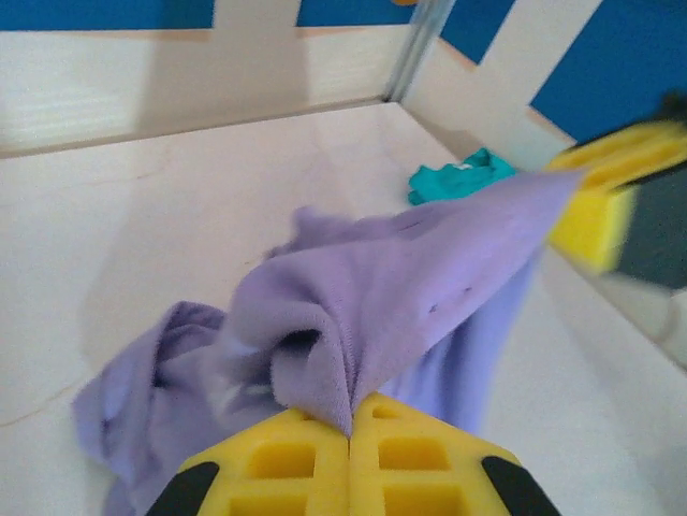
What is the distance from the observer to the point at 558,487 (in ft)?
1.337

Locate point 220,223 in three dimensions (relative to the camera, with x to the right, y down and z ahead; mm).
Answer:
(-143, -40, 487)

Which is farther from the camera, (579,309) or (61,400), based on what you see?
(579,309)

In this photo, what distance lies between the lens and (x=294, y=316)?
0.314ft

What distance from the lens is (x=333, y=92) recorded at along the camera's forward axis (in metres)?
0.736

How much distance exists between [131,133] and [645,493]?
28.30 inches

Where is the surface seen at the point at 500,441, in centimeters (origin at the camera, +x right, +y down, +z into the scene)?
(15.7, 18.4, 42.1)

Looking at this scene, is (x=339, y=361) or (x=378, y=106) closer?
(x=339, y=361)

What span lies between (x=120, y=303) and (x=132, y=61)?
0.281m

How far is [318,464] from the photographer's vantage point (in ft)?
0.206

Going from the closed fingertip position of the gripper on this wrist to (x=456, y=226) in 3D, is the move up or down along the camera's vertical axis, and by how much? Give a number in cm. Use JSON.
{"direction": "up", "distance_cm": 4.4}

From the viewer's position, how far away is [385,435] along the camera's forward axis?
0.235ft

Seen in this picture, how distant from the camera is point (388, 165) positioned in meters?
0.668

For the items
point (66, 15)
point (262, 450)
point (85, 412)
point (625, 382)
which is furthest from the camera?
point (625, 382)

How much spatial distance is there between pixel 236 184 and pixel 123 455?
1.113 ft

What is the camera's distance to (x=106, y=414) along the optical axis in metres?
0.295

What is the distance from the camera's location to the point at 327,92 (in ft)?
2.382

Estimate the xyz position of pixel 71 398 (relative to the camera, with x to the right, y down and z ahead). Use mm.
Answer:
(-215, 111, 329)

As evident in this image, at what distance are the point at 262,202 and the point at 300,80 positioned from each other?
9.87 inches

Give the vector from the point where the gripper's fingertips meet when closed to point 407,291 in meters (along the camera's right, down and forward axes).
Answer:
(0.013, -0.027, 0.004)

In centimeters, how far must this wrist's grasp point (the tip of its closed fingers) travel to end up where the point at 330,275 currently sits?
3.2

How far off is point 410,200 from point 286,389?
1.807 ft

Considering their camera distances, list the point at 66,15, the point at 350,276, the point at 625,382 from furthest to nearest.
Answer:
the point at 625,382
the point at 66,15
the point at 350,276

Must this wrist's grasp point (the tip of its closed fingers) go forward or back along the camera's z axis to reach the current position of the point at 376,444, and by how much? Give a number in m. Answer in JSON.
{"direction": "back", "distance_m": 0.024}

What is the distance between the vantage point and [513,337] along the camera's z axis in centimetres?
51.7

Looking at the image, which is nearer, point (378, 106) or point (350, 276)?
point (350, 276)

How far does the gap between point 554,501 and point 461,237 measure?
0.408 meters
